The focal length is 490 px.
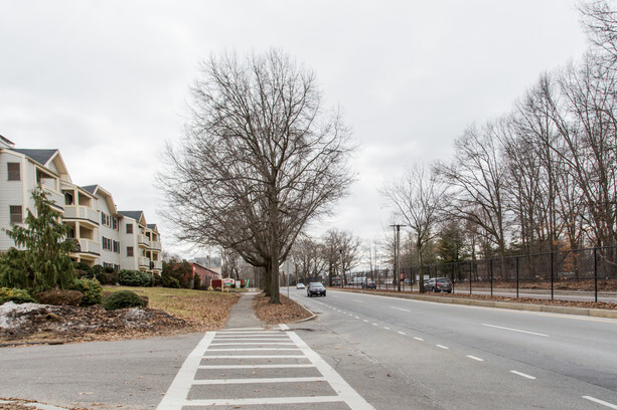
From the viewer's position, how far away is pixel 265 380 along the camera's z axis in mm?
7512

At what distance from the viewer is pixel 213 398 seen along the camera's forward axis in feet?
21.1

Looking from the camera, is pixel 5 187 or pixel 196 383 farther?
pixel 5 187

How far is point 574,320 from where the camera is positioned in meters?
14.8

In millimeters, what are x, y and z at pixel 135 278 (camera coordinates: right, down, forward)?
(-15714, 6883, 46600)

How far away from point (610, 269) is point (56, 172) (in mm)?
42544

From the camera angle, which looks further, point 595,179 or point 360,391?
point 595,179

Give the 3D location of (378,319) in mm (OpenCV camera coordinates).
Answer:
(2693, 4354, 18212)

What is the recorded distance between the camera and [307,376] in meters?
7.72

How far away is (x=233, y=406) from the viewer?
5.98m

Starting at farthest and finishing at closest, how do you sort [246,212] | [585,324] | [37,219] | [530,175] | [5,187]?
[530,175] > [5,187] > [246,212] > [37,219] > [585,324]

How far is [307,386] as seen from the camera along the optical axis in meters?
6.97

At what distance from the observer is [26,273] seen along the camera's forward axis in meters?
17.5

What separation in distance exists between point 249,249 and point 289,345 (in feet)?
75.0

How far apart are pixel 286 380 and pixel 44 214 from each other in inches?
549

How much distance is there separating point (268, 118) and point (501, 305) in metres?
14.8

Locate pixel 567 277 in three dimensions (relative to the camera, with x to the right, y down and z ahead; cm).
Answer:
(1360, 382, 2425)

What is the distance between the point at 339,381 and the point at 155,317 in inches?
414

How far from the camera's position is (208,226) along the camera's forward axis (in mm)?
26821

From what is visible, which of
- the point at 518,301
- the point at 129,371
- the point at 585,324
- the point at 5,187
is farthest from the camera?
the point at 5,187

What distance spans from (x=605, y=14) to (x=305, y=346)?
17407mm

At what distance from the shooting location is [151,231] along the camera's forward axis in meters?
78.9

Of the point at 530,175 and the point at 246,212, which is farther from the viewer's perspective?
the point at 530,175
